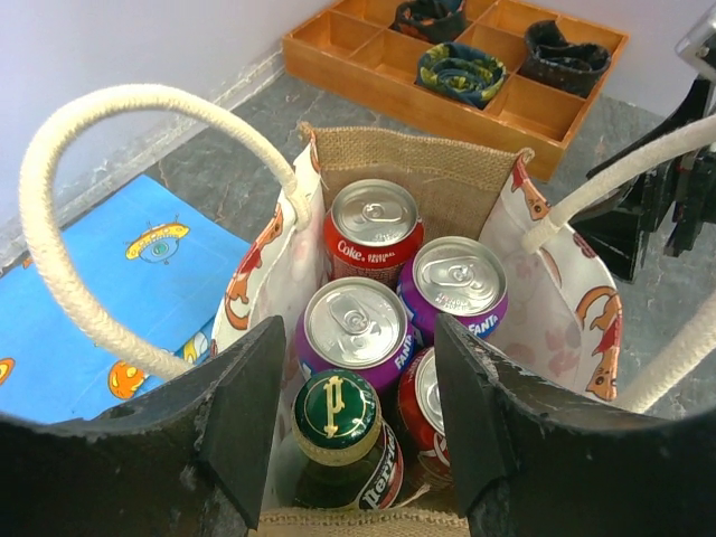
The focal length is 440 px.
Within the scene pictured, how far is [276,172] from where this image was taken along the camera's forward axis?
21.9 cm

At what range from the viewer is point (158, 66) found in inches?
16.30

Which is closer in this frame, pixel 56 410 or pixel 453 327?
pixel 453 327

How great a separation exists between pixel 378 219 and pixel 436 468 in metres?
0.14

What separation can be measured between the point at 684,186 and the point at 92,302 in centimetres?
33.3

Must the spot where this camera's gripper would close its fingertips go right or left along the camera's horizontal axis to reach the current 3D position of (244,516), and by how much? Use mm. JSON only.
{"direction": "left", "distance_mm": 25}

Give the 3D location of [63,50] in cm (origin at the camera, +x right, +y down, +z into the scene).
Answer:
(-23.8, -17.1, 34.1)

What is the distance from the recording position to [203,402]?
0.08m

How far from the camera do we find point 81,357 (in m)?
0.32

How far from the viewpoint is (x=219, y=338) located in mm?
191

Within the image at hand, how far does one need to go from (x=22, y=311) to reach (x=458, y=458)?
0.37 metres

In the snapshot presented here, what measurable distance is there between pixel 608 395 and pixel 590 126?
0.43m

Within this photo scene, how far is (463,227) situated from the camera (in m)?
0.30

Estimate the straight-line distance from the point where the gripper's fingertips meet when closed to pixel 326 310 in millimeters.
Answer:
88

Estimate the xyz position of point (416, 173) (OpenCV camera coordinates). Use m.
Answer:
(0.033, -0.059, 0.275)

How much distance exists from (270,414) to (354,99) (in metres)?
0.46

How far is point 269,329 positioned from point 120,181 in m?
0.38

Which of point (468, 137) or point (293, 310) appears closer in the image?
point (293, 310)

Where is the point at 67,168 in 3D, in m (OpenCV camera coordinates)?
(-0.266, -0.089, 0.386)

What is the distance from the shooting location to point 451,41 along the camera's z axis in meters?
0.49

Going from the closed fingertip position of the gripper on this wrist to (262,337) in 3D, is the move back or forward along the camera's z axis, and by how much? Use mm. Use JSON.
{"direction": "back", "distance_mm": 28}

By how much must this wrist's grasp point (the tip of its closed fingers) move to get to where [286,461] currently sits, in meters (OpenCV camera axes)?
(-0.032, 0.066, 0.041)

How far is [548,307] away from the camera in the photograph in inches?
9.79

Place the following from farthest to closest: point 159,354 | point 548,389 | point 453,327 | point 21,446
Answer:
point 159,354
point 453,327
point 548,389
point 21,446

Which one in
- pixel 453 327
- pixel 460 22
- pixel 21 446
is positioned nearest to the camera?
pixel 21 446

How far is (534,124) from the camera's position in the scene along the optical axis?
50.4 centimetres
